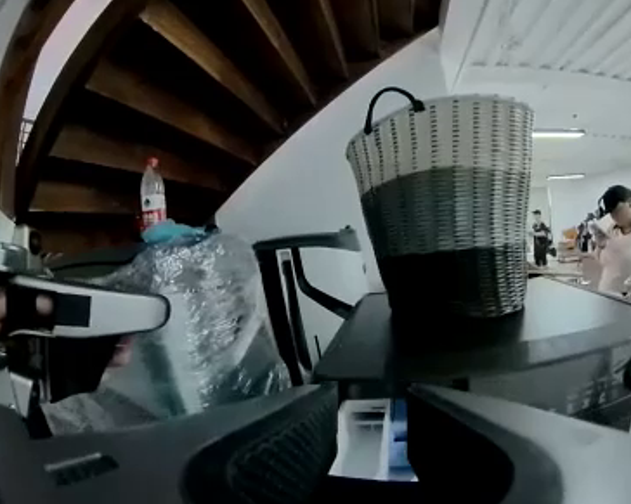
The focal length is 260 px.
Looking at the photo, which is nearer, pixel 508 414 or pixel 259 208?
pixel 508 414

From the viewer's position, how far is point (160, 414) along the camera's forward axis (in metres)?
0.48

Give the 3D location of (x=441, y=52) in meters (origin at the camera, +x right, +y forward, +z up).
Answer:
(0.875, 1.566, 1.541)

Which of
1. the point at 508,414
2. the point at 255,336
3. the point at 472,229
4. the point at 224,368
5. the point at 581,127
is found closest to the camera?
the point at 508,414

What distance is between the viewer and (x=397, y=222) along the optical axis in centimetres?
49.8

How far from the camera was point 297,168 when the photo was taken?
5.928 ft

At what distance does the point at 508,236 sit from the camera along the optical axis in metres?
0.41

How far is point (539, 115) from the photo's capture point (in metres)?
2.51

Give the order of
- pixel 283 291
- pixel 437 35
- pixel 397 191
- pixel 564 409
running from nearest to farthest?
pixel 564 409
pixel 397 191
pixel 283 291
pixel 437 35

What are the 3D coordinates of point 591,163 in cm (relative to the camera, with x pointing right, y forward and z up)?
(490.7, 301.6, 172.5)

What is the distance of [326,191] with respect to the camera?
1.78 metres

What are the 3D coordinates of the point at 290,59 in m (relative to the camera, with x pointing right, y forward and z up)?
(-0.169, 1.227, 1.000)

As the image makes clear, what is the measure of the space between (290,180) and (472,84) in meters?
2.12

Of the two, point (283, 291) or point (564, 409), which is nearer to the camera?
point (564, 409)

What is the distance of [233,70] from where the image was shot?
115.1cm

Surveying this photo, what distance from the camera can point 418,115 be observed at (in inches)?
16.84

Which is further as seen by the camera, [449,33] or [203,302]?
[449,33]

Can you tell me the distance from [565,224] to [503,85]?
3484 millimetres

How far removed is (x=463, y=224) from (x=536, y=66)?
294.6cm

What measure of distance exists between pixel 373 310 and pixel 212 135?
1312 millimetres

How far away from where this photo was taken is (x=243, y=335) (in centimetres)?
64.7

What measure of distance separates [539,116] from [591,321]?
3.96 metres

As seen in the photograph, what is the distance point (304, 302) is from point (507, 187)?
1.00 m
